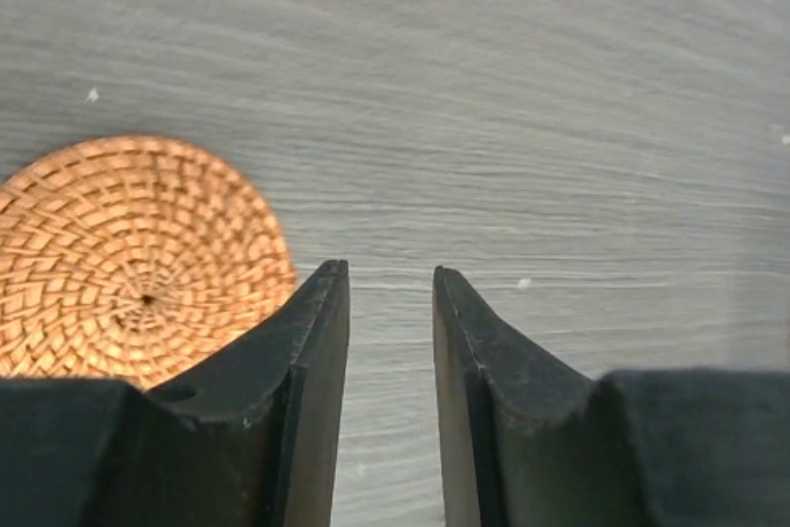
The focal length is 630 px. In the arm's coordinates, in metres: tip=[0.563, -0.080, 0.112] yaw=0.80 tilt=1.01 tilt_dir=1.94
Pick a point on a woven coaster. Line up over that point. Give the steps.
Woven coaster: at (127, 256)
Spot straight below the gripper: (254, 248)
Offset right in the picture ≈ -0.042 m
Offset up in the picture ≈ -0.001 m
Picture right, in the arm's axes = (cos(yaw), sin(yaw)) = (cos(0.80), sin(0.80)) = (0.697, 0.717)
Picture up, in the arm's axes = (-sin(yaw), cos(yaw)) = (-0.717, 0.697)
Move = offset right × picture right + offset up × picture up = -0.042 × (0.697, 0.717) + (-0.001) × (-0.717, 0.697) = (-0.029, -0.031) m
Goal = tip + move = (0.563, -0.080) + (-0.029, -0.031) = (0.534, -0.111) m
Length of the move = √((-0.029)² + (-0.031)²) = 0.042 m
Lined up before the move (within 0.02 m)? 0.042 ≥ 0.02, so no
